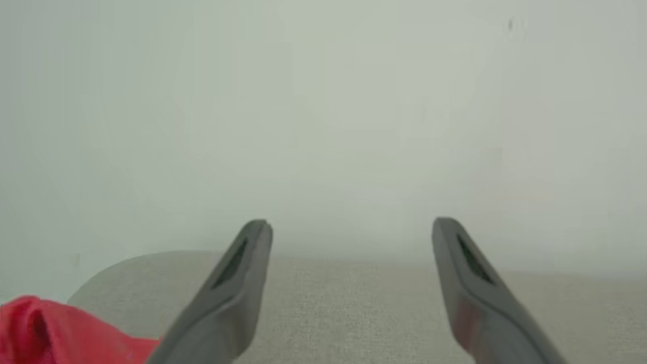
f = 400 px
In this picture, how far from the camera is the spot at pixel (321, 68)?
roughly 52.1 cm

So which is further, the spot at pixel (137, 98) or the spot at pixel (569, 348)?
the spot at pixel (137, 98)

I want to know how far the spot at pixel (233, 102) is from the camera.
roughly 55.8 cm

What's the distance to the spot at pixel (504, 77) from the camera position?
roughly 49.3 cm

